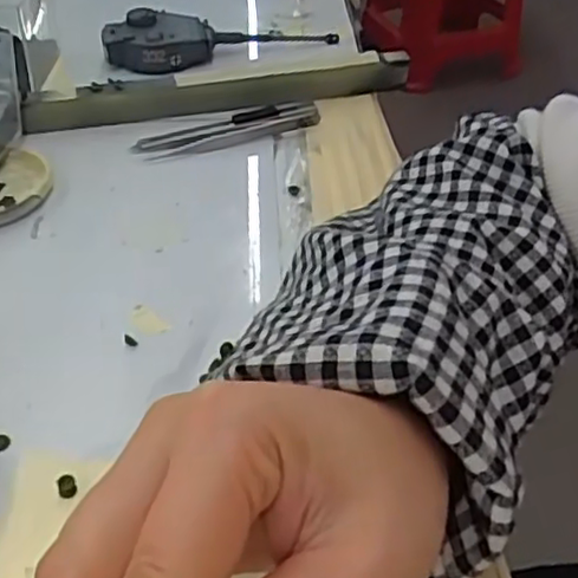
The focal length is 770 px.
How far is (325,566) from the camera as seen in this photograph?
177 mm

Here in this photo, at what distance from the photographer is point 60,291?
404 mm

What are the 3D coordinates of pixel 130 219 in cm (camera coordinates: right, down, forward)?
(-9.4, -4.1, 45.1)

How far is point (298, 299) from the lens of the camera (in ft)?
0.973

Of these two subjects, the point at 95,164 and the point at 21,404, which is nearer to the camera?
the point at 21,404

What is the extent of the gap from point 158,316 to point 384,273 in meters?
0.170

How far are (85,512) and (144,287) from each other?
0.791ft

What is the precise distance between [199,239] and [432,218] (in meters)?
0.164

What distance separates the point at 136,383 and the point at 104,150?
0.213m

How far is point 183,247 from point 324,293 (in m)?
0.169

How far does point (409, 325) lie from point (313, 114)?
344mm

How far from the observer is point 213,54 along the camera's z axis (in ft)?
2.024

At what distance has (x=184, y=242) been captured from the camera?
0.436 m

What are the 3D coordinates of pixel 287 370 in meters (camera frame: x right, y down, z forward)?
(-0.001, 0.023, 0.221)

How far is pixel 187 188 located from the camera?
47.7 cm

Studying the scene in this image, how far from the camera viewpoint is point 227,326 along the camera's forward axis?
39.1 centimetres

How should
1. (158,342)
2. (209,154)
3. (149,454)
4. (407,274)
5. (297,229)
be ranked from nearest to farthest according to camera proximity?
(149,454)
(407,274)
(158,342)
(297,229)
(209,154)

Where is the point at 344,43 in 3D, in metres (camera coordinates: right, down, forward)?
(0.046, -0.204, 0.636)

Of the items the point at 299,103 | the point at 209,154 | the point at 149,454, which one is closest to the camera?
the point at 149,454

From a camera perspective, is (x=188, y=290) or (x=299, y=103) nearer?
(x=188, y=290)

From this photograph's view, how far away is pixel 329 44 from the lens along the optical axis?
636mm

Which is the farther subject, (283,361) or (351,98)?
(351,98)

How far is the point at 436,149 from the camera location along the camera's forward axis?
357 millimetres
